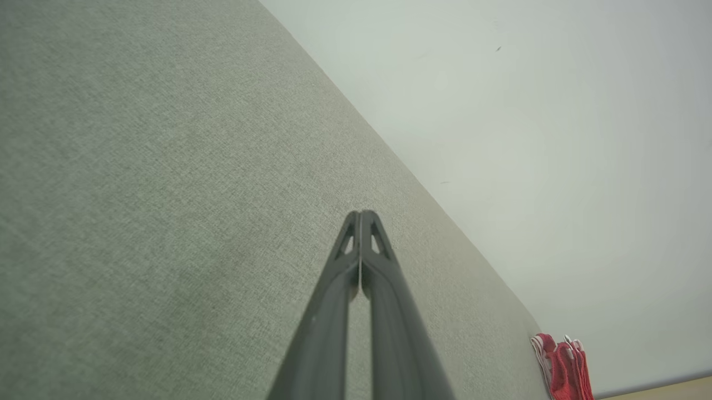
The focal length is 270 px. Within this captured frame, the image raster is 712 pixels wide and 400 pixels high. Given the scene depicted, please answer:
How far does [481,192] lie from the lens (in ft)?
2.23

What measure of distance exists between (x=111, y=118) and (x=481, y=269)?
511mm

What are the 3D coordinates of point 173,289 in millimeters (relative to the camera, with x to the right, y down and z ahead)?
(-92, 39, 132)

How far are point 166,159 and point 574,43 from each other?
2.225 ft

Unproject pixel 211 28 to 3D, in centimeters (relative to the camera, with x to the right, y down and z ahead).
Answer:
(-13.9, -17.3, 24.8)

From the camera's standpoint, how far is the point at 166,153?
157mm

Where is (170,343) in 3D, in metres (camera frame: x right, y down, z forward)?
(-0.088, 0.062, 0.123)

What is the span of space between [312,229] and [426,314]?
0.491 ft

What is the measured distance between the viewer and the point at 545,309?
2.847 ft

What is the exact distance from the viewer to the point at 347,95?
601mm

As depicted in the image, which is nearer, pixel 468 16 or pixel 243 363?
pixel 243 363

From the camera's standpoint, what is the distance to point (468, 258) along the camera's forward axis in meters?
0.45

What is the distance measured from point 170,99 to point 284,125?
93 mm

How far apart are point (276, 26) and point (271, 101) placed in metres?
0.21

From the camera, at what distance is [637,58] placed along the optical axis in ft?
1.58

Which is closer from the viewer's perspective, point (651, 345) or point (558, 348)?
point (558, 348)

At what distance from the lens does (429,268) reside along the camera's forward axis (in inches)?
12.56

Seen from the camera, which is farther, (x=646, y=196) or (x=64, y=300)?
(x=646, y=196)

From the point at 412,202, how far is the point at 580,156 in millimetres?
487

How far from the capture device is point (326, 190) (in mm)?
244

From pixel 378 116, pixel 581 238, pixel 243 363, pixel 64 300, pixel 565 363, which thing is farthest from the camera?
pixel 581 238

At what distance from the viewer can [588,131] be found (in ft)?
1.85

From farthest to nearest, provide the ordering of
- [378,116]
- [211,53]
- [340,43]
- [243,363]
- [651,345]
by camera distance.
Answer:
[651,345]
[378,116]
[340,43]
[211,53]
[243,363]
